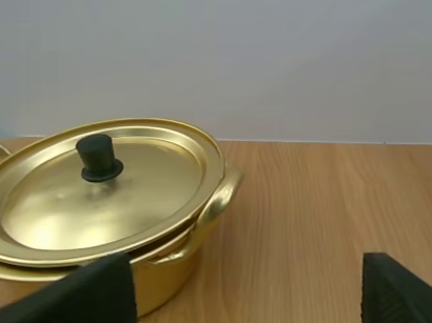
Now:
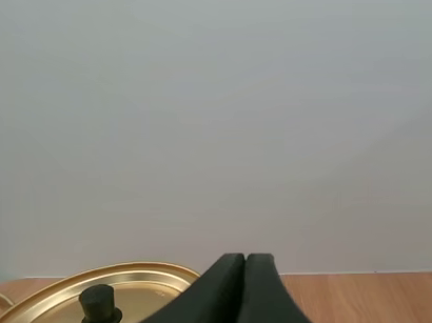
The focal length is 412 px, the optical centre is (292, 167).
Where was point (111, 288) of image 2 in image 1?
[108, 138]
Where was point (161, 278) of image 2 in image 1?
[164, 134]
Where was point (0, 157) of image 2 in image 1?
out of view
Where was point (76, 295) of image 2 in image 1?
[74, 146]
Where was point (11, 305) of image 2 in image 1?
[8, 154]
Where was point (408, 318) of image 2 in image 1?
[415, 187]
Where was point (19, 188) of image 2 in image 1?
[5, 39]
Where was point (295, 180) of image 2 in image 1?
[307, 39]
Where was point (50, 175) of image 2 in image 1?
[36, 24]
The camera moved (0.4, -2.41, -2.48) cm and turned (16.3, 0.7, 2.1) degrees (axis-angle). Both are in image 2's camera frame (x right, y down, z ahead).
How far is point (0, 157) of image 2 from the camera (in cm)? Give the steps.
Match in image 1: out of view, so can't triangulate
Estimated depth ≈ 45.8 cm
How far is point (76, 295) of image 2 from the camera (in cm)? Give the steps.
Match in image 1: (74, 146)
Lens distortion: small
Without the rotation = (74, 146) rotated by (-16.3, -0.7, -2.1) degrees = (62, 274)
Disparity in y = 274 − 295 = -21 px
Pixels from centre = 274 − 167 = 107 px
Depth = (focal length × move down − pixels from centre × move ahead) / disparity = (412 × (-2.41) − 107 × (-2.48)) / (-21) = (-992.92 − (-265.36)) / (-21) = -727.56 / (-21) = 34.6 cm
